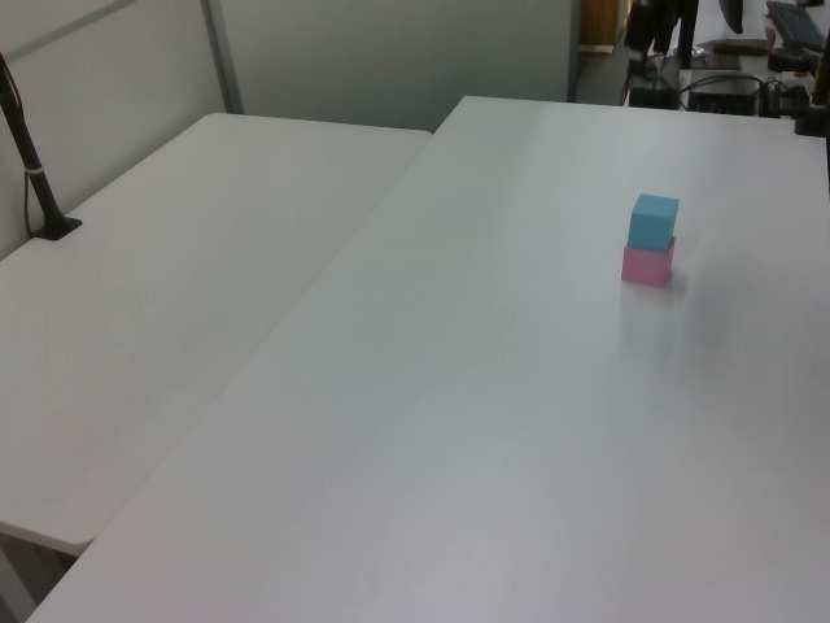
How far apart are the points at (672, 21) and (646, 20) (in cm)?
11.5
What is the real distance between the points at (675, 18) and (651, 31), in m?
0.078
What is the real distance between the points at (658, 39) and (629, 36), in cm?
12.2
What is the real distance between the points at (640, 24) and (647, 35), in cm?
3.2
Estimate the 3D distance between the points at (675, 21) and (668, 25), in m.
0.011
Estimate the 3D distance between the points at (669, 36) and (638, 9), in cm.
13.2
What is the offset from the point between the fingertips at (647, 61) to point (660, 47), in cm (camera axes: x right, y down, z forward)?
2.5, -2.7, 2.3
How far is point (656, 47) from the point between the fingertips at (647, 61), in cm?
4.4
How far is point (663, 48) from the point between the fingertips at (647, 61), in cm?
4.4
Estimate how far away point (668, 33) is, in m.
1.112
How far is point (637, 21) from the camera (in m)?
1.012
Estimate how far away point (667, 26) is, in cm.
110.9
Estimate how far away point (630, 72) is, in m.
1.076
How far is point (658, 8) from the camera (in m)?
1.022
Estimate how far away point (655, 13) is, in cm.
102.9
